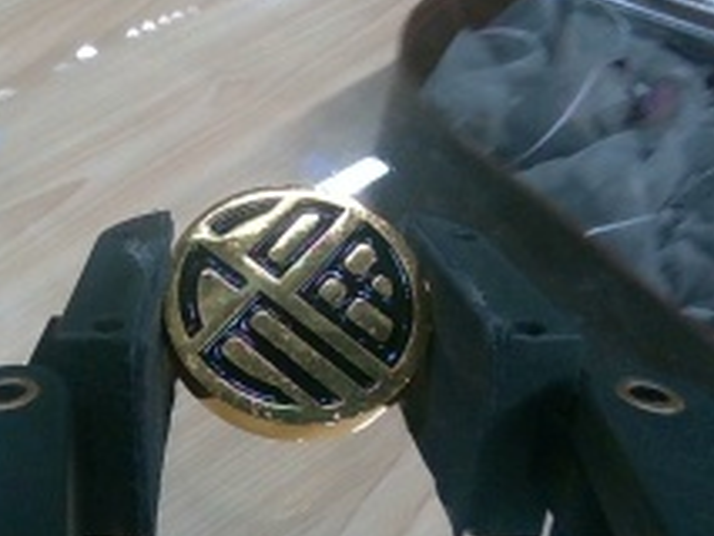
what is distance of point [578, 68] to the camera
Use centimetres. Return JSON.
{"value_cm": 24.2}
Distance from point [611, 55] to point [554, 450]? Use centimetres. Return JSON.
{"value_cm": 20.5}
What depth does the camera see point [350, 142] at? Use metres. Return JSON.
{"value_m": 0.288}
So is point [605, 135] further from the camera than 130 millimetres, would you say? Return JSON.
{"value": true}
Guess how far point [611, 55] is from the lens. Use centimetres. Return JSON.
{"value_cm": 25.6}
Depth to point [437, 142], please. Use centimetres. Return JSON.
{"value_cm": 21.7}
